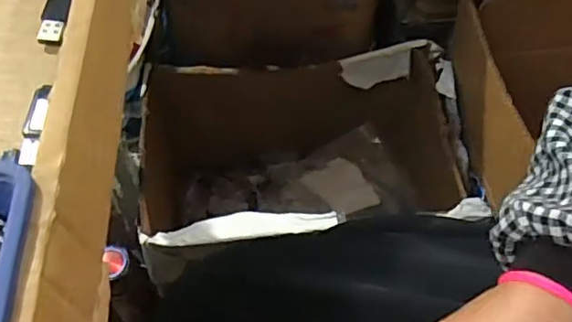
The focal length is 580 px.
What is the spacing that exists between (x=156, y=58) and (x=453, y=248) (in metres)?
0.601

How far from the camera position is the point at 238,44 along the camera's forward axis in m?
0.901

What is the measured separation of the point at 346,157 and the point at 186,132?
0.267 m

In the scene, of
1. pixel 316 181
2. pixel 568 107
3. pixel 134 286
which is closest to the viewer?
pixel 568 107

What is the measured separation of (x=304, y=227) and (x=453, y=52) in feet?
1.084

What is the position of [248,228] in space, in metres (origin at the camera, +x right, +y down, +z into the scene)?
(-0.043, 0.079, 0.693)

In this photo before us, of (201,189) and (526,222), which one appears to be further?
(201,189)

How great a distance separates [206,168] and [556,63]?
606 mm

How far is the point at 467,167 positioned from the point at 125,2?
58.2 cm

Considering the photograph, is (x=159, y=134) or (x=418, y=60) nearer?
(x=418, y=60)

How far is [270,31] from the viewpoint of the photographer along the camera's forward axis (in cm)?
88.3

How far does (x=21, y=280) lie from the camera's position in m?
0.205

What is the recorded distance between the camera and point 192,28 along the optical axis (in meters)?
0.874

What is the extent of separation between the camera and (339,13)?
0.844 meters

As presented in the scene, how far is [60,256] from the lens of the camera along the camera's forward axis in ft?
0.732

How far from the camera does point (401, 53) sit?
85.4 cm

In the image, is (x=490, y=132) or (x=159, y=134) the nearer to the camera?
(x=490, y=132)

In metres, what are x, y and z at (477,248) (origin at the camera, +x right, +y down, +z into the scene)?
(0.150, 0.068, 0.450)

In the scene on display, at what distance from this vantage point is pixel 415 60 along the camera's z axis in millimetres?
866

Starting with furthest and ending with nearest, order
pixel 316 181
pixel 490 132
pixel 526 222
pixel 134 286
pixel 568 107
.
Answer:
1. pixel 316 181
2. pixel 134 286
3. pixel 490 132
4. pixel 568 107
5. pixel 526 222

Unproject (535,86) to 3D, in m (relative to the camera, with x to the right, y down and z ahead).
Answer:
(0.399, -0.119, 0.907)

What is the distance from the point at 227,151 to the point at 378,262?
1.909 feet

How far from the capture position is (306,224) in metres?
0.702
